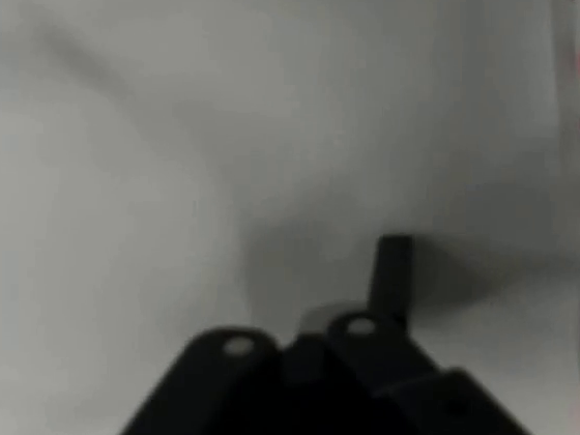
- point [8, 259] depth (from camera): 17.3cm
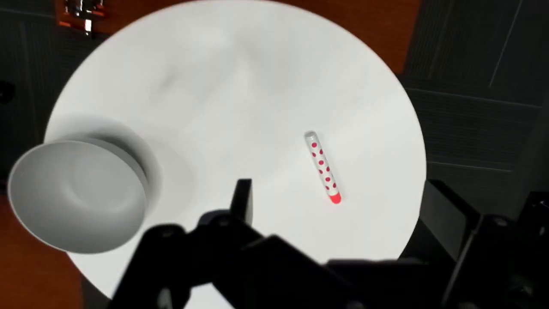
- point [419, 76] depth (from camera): 115.8cm
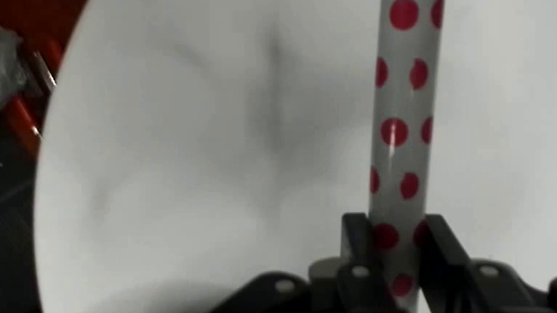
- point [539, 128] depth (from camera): 28.7cm
